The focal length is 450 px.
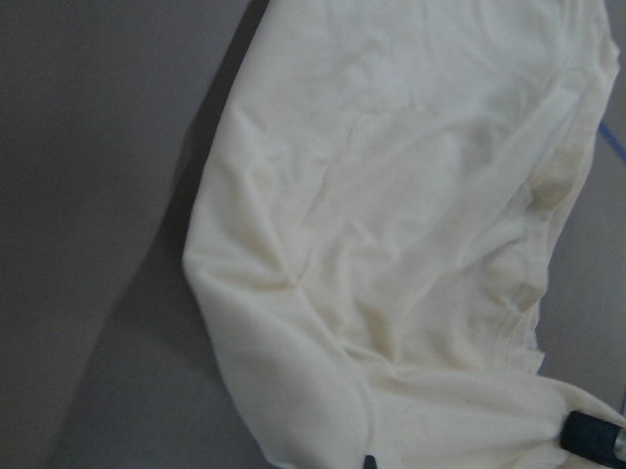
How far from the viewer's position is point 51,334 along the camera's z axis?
0.634ft

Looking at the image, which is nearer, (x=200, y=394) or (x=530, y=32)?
(x=200, y=394)

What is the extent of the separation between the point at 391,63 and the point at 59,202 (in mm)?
211

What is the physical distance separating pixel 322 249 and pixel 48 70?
0.155 meters

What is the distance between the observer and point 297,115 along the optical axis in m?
0.253

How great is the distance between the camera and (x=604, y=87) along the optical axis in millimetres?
414

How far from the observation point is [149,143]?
214mm

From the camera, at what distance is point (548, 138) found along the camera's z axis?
1.221 ft

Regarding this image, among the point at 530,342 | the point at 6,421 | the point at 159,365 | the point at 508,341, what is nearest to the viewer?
the point at 6,421

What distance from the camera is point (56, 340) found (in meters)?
0.195

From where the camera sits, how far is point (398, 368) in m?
0.282

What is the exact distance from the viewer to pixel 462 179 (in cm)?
33.0

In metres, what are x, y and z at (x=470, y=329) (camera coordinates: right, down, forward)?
(0.112, 0.066, 0.324)

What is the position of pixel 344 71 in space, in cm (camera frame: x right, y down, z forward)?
(1.9, -9.9, 27.1)

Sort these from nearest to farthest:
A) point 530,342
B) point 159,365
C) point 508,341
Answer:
point 159,365, point 508,341, point 530,342

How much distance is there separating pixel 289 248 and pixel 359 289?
0.179ft

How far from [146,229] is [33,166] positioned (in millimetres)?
52

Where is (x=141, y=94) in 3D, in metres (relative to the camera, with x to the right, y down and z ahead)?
(-0.080, -0.067, 0.213)

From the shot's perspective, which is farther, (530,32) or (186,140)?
(530,32)

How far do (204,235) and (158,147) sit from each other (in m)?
0.048

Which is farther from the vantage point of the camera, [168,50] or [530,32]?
[530,32]

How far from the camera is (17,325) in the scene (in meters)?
0.187

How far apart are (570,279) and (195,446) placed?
370mm
